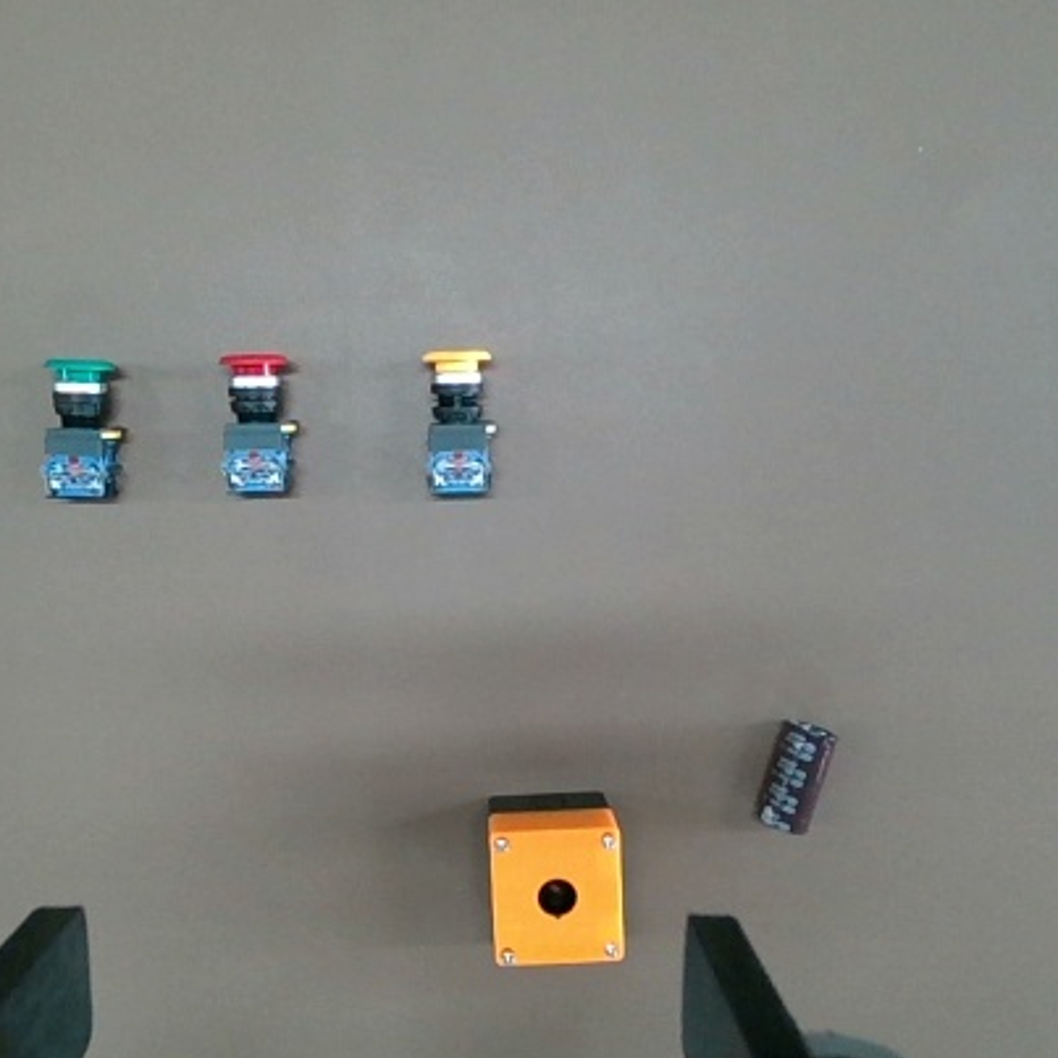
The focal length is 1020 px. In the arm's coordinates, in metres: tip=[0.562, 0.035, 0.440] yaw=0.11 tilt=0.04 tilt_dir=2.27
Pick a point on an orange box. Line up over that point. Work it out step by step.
Orange box: pixel (552, 844)
Spot straight below the gripper: (457, 611)
Error right in the picture ≈ 0.052 m
Error up in the picture ≈ -0.123 m
Picture right, in the arm's axes = (cos(yaw), sin(yaw)) = (cos(0.11), sin(0.11)) = (0.994, 0.110)
Picture up, in the arm's axes = (-sin(yaw), cos(yaw)) = (-0.110, 0.994)
Move = error right × picture right + error up × picture up = 0.052 × (0.994, 0.110) + (-0.123) × (-0.110, 0.994) = (0.065, -0.117) m
Goal = tip + move = (0.562, 0.035) + (0.065, -0.117) = (0.627, -0.082) m
Length of the move = √(0.065² + (-0.117)²) = 0.134 m
Lined up already (within 0.02 m)? 0.134 ≥ 0.02, so no
